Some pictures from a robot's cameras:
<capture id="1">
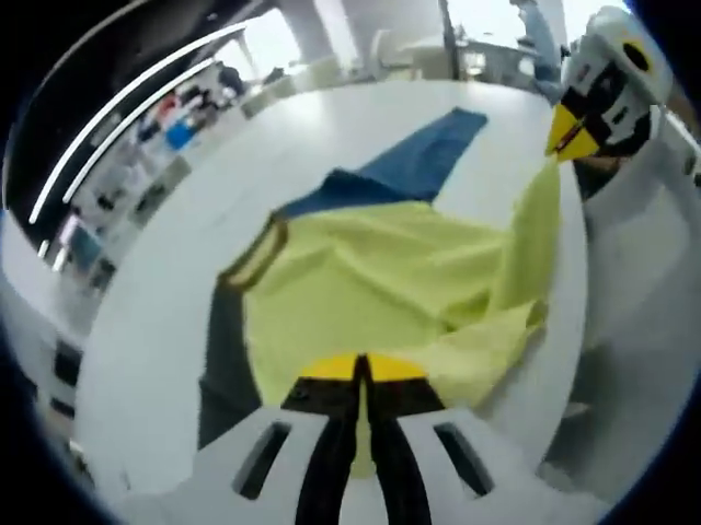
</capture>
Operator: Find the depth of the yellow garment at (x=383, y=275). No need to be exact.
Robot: ~0.23 m.
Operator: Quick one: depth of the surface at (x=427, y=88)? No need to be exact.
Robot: ~0.52 m.
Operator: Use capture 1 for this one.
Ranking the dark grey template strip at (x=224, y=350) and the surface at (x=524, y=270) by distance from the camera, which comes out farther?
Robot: The dark grey template strip at (x=224, y=350).
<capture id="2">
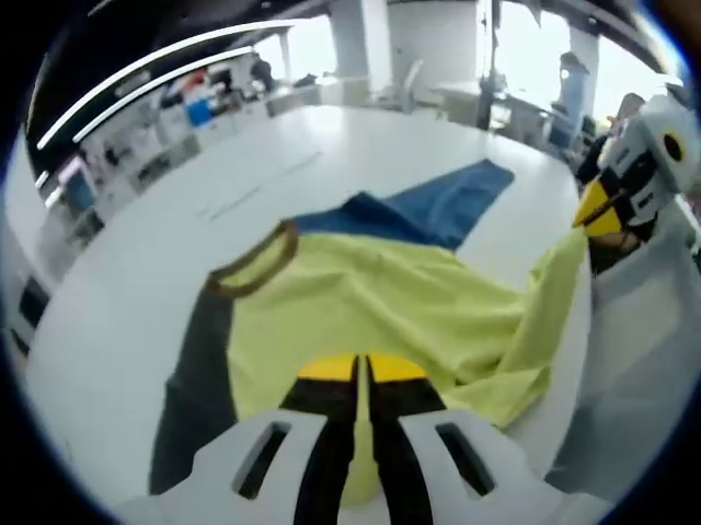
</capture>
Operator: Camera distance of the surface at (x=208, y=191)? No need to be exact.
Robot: ~0.44 m.
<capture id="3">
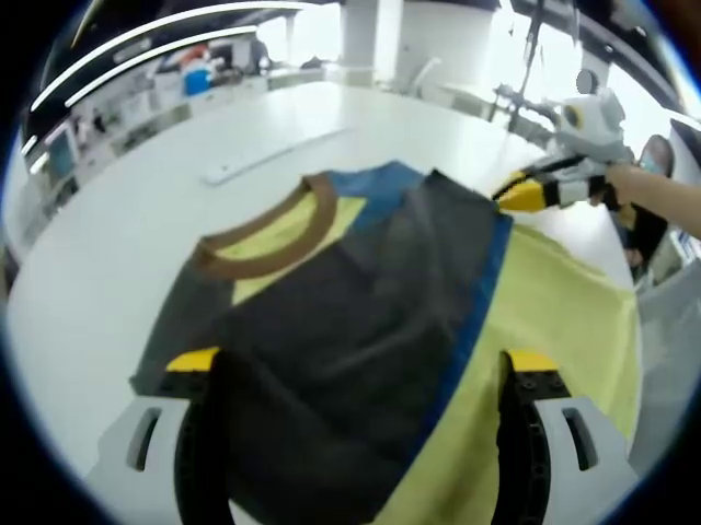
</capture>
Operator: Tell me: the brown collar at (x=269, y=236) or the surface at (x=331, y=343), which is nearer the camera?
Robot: The surface at (x=331, y=343).
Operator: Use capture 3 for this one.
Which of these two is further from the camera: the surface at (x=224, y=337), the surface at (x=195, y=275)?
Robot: The surface at (x=195, y=275).
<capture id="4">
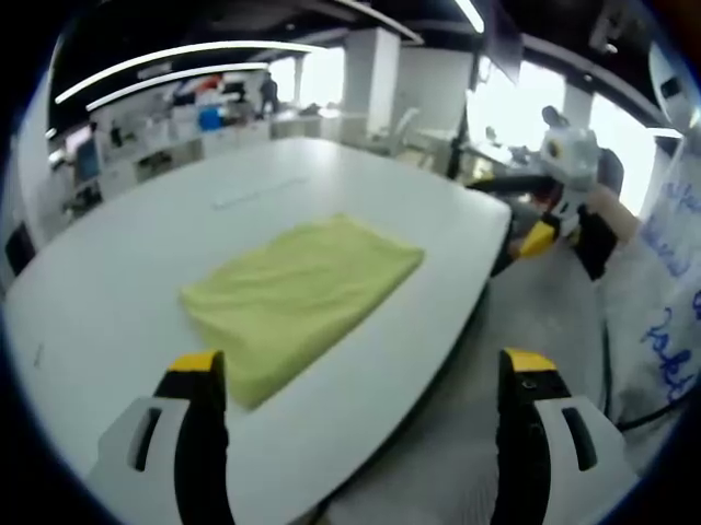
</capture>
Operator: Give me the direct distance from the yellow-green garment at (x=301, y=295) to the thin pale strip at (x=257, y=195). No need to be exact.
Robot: ~0.39 m.
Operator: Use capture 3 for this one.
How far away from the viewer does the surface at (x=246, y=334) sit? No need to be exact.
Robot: ~0.12 m.
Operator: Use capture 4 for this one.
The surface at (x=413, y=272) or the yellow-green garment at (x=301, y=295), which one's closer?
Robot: The yellow-green garment at (x=301, y=295).
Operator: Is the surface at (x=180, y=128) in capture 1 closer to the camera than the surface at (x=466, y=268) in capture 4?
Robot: No.
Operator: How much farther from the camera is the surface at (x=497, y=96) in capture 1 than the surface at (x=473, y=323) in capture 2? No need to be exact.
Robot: 0.22 m.
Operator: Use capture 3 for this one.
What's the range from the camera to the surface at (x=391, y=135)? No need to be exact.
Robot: ~0.36 m.
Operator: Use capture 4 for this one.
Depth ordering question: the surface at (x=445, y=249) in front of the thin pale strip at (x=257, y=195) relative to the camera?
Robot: Yes.
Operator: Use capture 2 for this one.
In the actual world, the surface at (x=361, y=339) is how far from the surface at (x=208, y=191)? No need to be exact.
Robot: ~0.48 m.
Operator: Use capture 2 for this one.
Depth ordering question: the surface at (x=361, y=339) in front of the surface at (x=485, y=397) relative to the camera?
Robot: No.
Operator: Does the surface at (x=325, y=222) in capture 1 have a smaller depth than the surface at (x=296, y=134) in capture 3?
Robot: Yes.
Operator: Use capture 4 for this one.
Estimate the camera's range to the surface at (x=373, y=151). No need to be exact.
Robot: ~2.34 m.
